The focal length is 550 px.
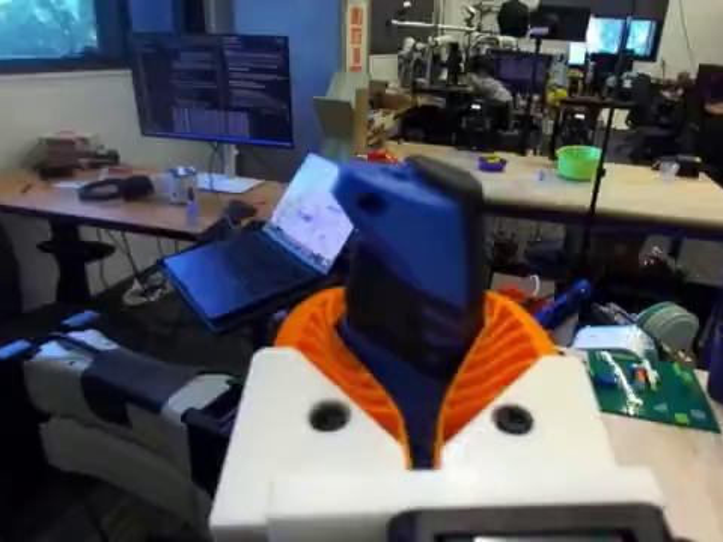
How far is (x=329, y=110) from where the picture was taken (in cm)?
244.8

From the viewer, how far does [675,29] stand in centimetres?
537.7

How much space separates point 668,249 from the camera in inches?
117.27

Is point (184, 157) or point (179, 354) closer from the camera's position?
point (179, 354)

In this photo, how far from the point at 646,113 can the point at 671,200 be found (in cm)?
393.0

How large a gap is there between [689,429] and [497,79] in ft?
14.554

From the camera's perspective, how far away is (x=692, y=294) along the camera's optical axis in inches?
83.39

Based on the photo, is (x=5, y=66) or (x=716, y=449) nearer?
(x=716, y=449)

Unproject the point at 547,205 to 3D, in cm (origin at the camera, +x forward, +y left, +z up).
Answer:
(217.7, -75.3, 26.6)

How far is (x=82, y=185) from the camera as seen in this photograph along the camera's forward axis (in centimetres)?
211.2

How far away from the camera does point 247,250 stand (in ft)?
4.102

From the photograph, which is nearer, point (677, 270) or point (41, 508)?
point (41, 508)

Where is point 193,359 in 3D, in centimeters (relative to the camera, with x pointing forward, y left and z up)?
(243.3, 71.5, -37.8)

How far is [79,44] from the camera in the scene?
2655mm

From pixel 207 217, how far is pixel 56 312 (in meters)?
0.655

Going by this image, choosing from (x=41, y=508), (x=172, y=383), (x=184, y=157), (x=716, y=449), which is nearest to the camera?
(x=172, y=383)

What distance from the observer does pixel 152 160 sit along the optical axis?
2.958m

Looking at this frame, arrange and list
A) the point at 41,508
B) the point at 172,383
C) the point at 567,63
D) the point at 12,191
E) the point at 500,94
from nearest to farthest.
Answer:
the point at 172,383 → the point at 41,508 → the point at 12,191 → the point at 500,94 → the point at 567,63

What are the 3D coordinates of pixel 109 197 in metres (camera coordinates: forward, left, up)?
(1.988, 0.874, 0.255)

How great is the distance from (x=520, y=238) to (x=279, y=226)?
238.4cm

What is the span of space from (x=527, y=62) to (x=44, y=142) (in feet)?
12.187

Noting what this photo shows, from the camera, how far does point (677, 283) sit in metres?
2.159

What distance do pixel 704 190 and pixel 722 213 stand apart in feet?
1.246
